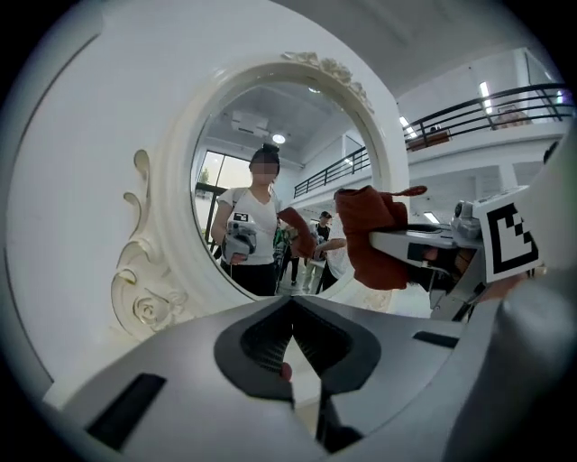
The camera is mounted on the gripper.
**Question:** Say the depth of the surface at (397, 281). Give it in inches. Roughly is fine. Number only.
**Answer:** 5

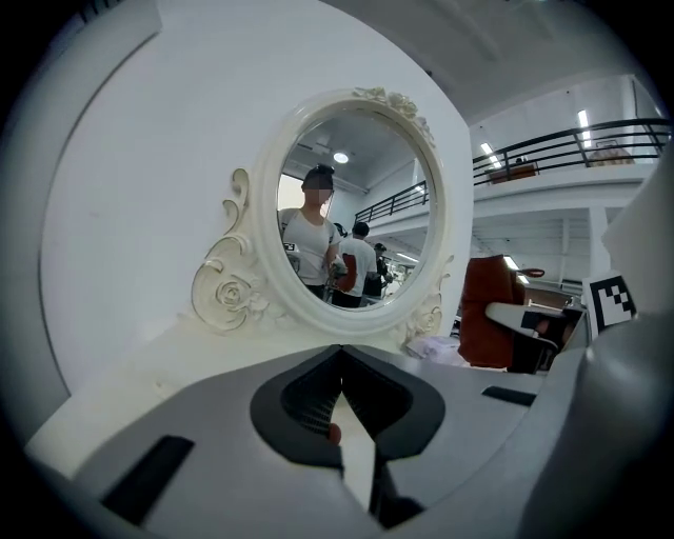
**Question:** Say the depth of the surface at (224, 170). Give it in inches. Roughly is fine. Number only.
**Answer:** 9

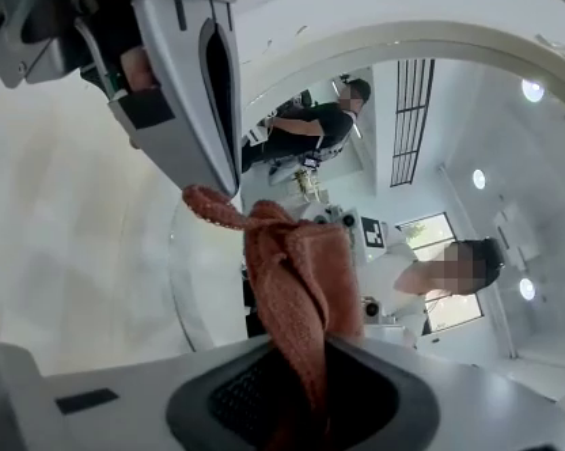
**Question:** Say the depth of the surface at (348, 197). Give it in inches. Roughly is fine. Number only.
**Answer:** 252

